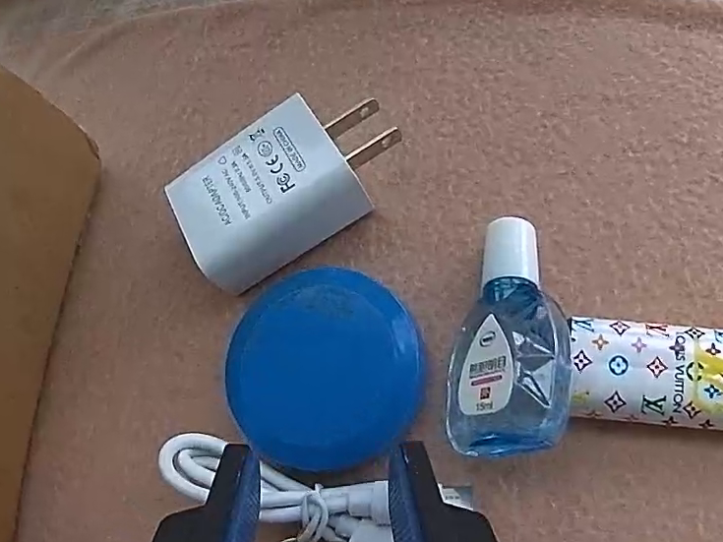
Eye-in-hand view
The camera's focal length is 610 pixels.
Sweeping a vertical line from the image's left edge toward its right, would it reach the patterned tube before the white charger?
no
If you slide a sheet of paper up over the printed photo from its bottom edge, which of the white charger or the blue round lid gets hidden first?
the blue round lid
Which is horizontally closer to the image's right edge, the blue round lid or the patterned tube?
the patterned tube
